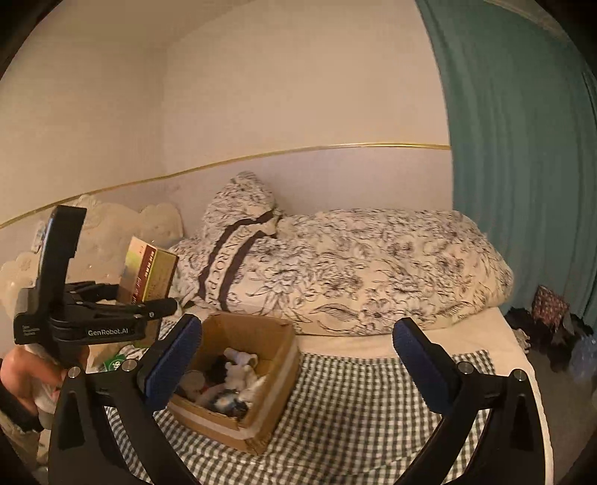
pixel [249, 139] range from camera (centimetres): 133.5
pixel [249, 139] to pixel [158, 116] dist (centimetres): 100.3
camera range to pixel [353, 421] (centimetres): 36.6
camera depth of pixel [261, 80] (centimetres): 116.7
